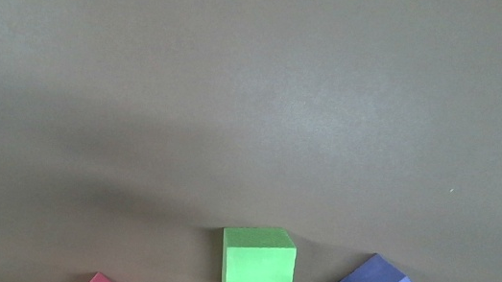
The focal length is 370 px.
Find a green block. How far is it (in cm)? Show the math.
Location: (258, 253)
Opposite edges: (223, 269), (293, 269)
Size in pixels = 293 − 223 = 70 px
Real size ≈ 6.0 cm
Distance = focal length × real size / size in pixels = 370 × 6.0 / 70 = 31.7 cm
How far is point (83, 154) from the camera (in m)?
0.363
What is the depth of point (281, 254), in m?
0.318
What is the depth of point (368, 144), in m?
0.359
